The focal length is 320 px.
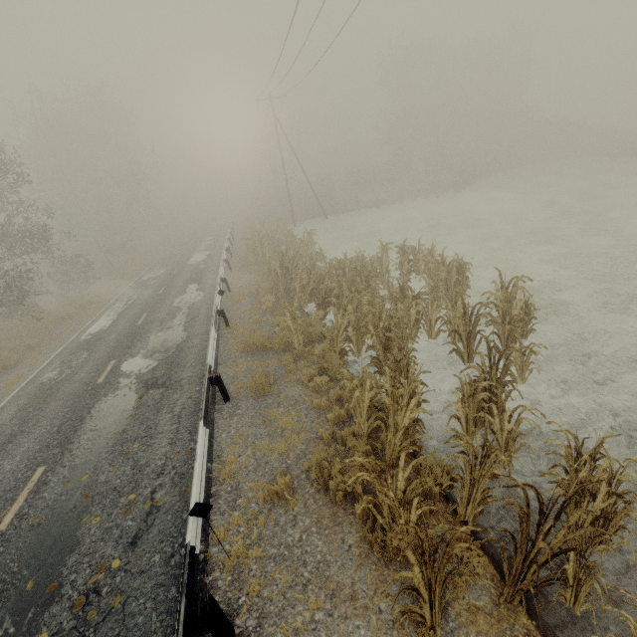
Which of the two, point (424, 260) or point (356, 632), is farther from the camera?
point (424, 260)

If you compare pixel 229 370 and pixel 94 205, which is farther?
pixel 94 205

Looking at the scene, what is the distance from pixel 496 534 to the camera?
4586mm

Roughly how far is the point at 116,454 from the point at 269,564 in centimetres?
459

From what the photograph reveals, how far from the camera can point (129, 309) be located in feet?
58.8

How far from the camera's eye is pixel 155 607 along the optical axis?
4.29 meters

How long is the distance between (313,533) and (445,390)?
14.3ft

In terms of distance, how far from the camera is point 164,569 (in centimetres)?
471

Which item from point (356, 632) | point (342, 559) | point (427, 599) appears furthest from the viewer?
point (342, 559)

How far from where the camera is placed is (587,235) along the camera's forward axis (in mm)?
14586

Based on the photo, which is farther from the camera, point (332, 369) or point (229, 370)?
point (229, 370)

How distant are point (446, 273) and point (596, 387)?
5.31m

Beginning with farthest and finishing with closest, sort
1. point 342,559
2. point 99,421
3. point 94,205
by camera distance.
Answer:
point 94,205 > point 99,421 > point 342,559

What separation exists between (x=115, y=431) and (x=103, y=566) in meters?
3.61

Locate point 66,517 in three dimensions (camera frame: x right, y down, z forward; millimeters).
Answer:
(-4645, 3655, 5863)

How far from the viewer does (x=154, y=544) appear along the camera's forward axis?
5078 mm

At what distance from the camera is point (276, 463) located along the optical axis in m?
6.25

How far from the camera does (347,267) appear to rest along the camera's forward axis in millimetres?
12477

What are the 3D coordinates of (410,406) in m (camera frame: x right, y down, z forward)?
(1.52, 1.46, 5.27)

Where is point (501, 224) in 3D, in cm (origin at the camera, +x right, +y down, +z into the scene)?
(1110, -572, 1936)

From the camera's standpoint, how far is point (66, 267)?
25.1 meters

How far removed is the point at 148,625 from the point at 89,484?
3.48 meters
